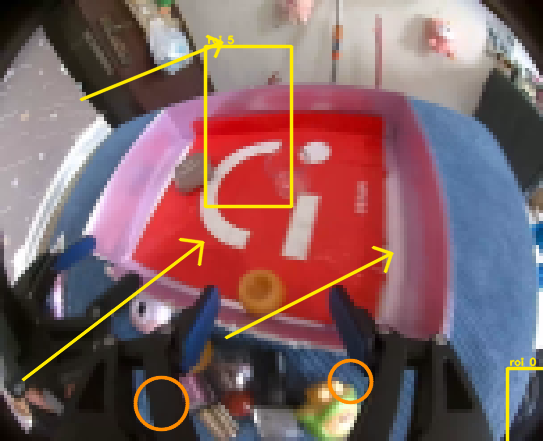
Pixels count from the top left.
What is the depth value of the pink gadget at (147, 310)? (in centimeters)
15.7 cm
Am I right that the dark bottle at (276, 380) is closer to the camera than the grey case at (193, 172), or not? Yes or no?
yes
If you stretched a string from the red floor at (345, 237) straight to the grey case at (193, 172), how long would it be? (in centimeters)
18.0 cm
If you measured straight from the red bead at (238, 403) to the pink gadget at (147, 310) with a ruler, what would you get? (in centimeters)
11.2 cm
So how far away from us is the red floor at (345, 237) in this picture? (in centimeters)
16.8 cm
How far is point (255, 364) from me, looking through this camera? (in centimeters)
13.2 cm
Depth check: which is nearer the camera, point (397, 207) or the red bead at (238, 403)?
the red bead at (238, 403)
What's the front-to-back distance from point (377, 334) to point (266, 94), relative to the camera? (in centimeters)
12.9 cm
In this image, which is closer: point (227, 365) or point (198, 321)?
point (198, 321)
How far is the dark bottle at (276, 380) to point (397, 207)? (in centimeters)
17.7 cm
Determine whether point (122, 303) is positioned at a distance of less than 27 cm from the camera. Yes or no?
yes
